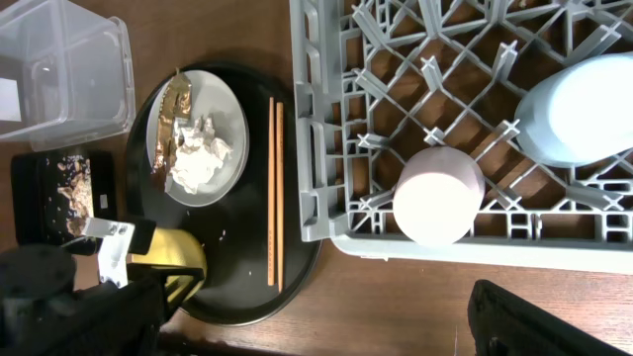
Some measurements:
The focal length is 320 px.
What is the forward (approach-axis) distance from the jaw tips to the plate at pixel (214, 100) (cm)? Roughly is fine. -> 38 centimeters
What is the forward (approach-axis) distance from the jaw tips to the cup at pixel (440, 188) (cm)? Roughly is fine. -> 13 centimeters
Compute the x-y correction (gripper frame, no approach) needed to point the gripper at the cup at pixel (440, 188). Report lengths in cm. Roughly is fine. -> 9 centimeters to the right / 3 centimeters down
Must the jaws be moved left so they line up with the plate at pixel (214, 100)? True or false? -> true
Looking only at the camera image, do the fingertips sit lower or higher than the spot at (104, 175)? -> lower
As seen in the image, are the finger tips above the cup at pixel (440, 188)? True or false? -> false
